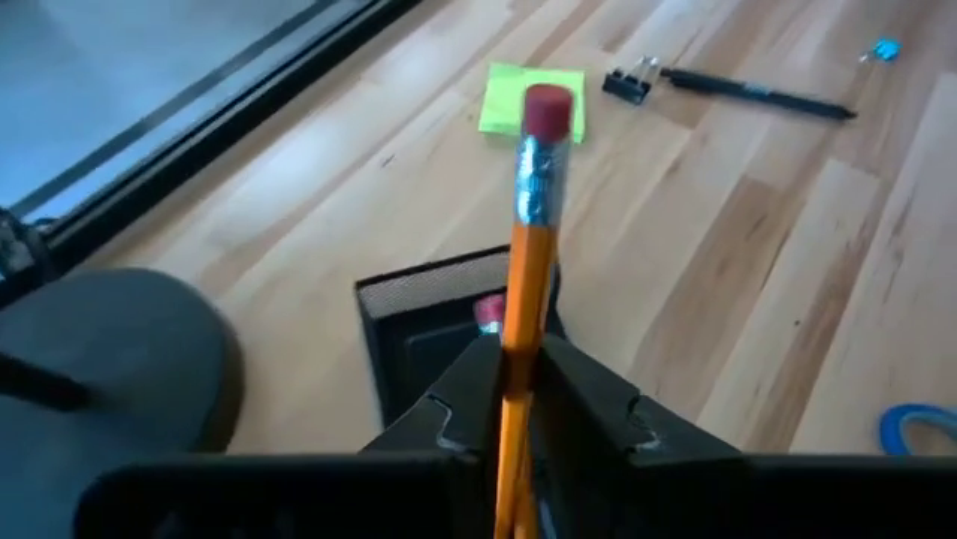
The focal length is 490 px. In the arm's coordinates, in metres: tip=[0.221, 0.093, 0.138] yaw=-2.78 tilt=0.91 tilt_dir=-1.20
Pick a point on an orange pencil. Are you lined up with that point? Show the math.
Orange pencil: at (527, 255)
Spot straight below the gripper: (526, 358)
Offset right in the picture ≈ -0.001 m
Offset up in the picture ≈ 0.005 m
Picture right, in the arm's axes = (cos(yaw), sin(yaw)) = (cos(-2.78), sin(-2.78)) = (-0.935, -0.354)
Picture up, in the arm's axes = (-sin(yaw), cos(yaw)) = (0.354, -0.935)
Move = offset right * picture right + offset up * picture up = -0.001 * (-0.935, -0.354) + 0.005 * (0.354, -0.935) = (0.003, -0.004) m
Goal = tip + move = (0.221, 0.093) + (0.003, -0.004) = (0.224, 0.089) m
Distance to move = sqrt(0.003^2 + (-0.004)^2) = 0.005 m
Lined up (within 0.02 m)? 0.005 < 0.02, so yes
